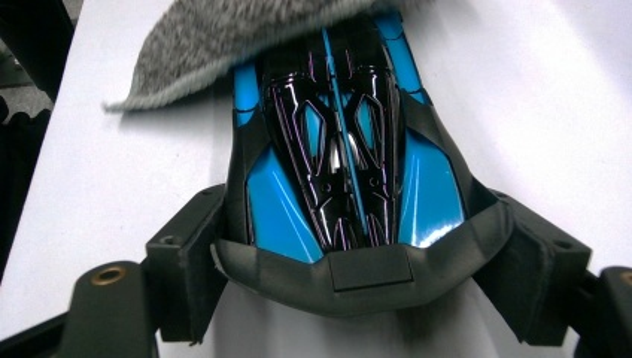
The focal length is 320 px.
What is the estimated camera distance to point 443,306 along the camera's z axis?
92mm

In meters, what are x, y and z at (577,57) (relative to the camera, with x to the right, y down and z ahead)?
(0.109, -0.051, 0.133)

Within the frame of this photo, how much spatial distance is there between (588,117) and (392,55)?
8.2 centimetres

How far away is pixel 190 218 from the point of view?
0.070 metres

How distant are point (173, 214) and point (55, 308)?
0.134ft

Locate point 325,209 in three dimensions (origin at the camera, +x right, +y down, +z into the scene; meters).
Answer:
(0.003, 0.007, 0.075)

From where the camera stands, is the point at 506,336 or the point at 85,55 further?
the point at 85,55

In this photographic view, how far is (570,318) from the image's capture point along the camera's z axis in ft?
0.204

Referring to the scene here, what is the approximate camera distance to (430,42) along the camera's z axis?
139mm

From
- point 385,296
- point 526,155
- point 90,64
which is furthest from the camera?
point 90,64

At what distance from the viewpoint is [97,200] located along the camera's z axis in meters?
0.109

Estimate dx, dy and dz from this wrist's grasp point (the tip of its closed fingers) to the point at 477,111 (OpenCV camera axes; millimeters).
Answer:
(52, -34, 9)

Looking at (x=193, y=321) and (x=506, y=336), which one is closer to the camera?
(x=193, y=321)

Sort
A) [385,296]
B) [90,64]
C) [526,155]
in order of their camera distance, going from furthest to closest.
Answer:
[90,64] > [526,155] > [385,296]

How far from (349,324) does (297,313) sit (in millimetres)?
15

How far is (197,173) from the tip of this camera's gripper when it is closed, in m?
0.051

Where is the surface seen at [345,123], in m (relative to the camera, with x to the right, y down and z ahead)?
(0.008, -0.015, 0.083)

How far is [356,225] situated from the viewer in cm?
7.4

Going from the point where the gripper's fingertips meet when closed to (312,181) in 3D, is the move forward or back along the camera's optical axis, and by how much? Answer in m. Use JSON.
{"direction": "back", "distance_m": 0.034}

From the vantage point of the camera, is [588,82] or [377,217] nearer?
[377,217]

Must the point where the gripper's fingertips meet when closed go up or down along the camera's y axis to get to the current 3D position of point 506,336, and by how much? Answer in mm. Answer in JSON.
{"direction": "down", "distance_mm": 34}

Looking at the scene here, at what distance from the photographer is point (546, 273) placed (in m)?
0.061

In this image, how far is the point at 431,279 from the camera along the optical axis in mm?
62

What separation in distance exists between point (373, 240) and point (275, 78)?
5.1 cm

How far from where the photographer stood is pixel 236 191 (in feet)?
0.257

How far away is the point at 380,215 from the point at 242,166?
3.6 centimetres

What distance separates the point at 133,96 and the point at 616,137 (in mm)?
178
